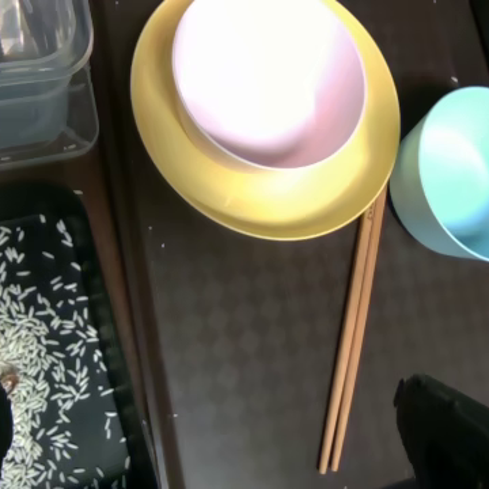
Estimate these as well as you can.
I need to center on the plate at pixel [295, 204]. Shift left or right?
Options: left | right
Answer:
right
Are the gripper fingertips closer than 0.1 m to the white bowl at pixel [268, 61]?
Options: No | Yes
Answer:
No
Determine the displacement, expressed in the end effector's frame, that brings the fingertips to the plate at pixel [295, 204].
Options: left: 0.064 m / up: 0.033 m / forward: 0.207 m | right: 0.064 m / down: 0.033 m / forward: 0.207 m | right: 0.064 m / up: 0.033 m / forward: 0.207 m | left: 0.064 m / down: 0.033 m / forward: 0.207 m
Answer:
right: 0.064 m / down: 0.033 m / forward: 0.207 m
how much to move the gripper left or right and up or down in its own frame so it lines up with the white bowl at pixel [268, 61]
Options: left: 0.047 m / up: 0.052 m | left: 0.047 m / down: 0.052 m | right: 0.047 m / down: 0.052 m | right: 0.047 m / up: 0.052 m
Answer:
right: 0.047 m / up: 0.052 m
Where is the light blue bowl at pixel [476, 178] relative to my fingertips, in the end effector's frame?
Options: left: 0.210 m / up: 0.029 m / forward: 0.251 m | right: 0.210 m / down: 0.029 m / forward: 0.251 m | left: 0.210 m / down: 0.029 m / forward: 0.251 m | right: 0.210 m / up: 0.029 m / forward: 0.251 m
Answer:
right: 0.210 m / down: 0.029 m / forward: 0.251 m
